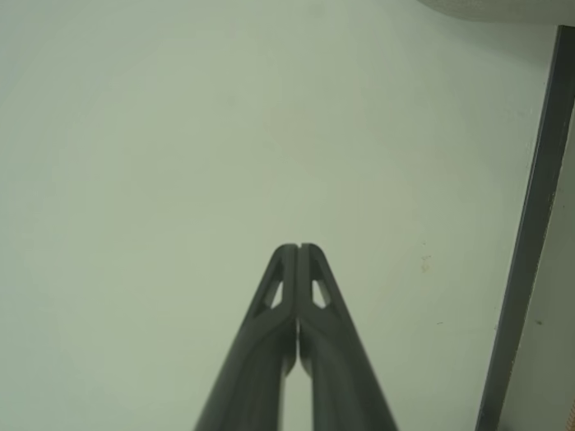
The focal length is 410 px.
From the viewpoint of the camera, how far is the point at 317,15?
50.2cm

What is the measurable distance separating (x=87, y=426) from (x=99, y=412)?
0.041 meters

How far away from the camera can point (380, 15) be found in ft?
1.661

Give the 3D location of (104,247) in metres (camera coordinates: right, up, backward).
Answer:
(-0.261, -0.046, -0.597)

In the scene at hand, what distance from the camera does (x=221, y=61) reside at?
514 mm

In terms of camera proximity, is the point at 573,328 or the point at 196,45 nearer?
the point at 196,45

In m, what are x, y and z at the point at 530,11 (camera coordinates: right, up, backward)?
(0.196, 0.164, -0.318)

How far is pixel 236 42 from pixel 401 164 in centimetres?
27.4

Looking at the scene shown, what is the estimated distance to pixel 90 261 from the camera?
0.604 meters

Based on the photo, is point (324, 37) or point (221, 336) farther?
point (221, 336)

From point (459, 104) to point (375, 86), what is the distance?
12.5 centimetres

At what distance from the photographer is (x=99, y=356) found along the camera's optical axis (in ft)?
2.198

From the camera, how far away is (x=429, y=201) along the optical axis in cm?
61.0

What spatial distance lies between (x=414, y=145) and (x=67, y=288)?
55.2 cm

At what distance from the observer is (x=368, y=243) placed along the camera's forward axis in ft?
2.067

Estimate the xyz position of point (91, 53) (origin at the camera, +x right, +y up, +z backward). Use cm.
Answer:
(-22.7, 18.9, -49.8)

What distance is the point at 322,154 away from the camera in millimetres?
571

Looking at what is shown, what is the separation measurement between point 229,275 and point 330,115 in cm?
28.5

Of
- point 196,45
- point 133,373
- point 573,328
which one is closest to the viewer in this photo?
point 196,45

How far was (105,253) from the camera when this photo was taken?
60.1cm

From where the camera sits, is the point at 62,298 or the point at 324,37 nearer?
the point at 324,37

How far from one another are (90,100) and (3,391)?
519mm

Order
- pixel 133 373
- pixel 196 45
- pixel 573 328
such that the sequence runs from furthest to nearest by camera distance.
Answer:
pixel 133 373, pixel 573 328, pixel 196 45
